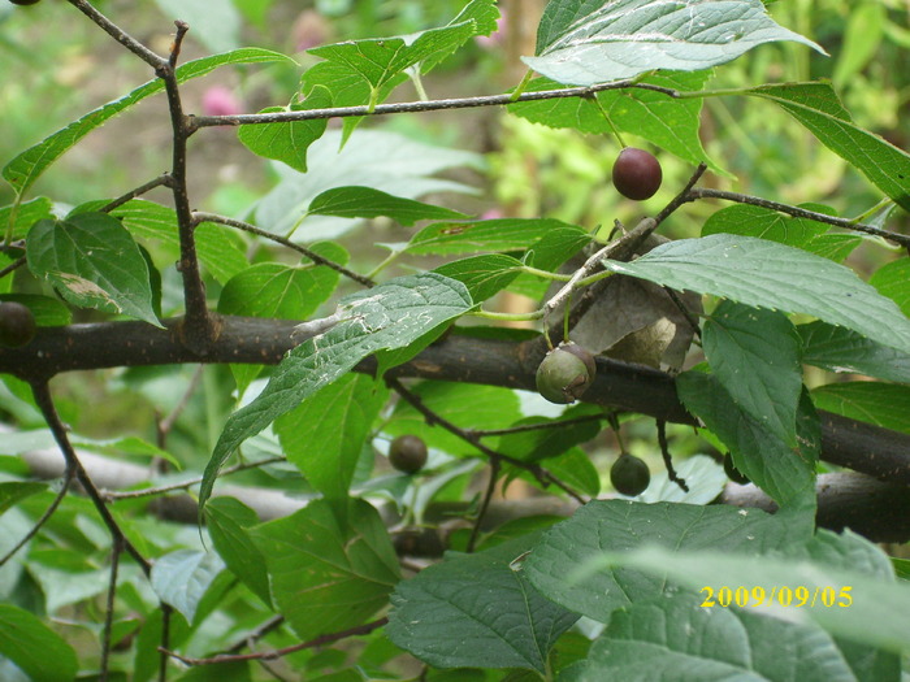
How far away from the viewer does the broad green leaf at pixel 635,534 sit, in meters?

0.215 meters

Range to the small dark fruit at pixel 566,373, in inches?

8.5 inches

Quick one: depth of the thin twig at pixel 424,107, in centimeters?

22.3 centimeters

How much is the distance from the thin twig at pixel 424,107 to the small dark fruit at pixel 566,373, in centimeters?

5.0 centimeters

